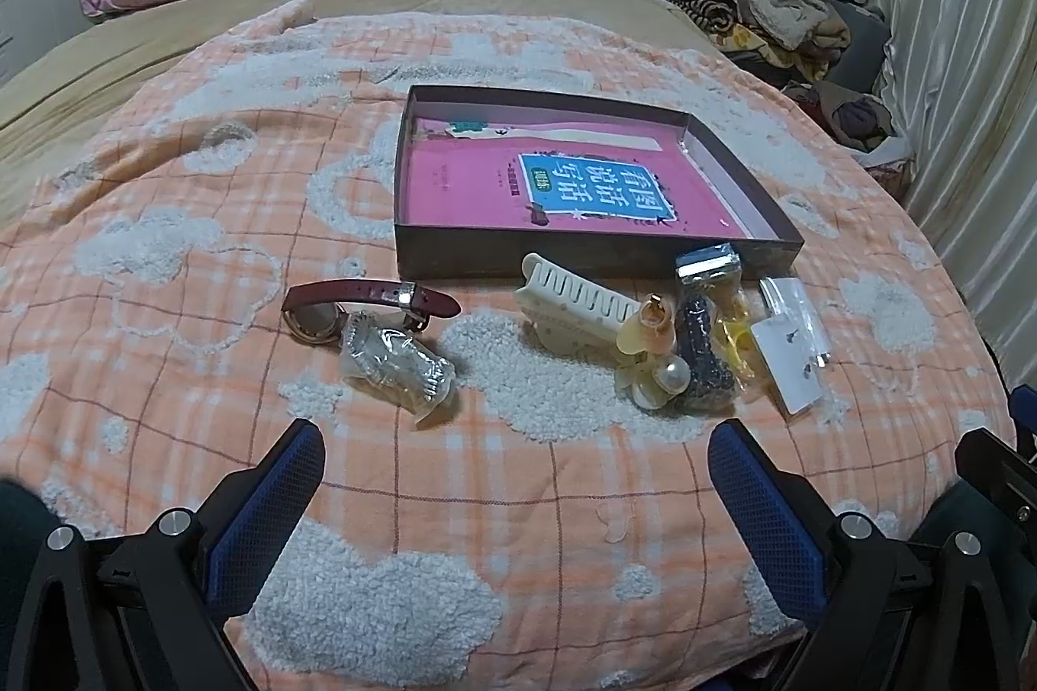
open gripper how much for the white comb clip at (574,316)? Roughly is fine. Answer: Around 61 millimetres.
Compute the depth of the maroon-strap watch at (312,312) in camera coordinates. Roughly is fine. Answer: Around 241 millimetres.
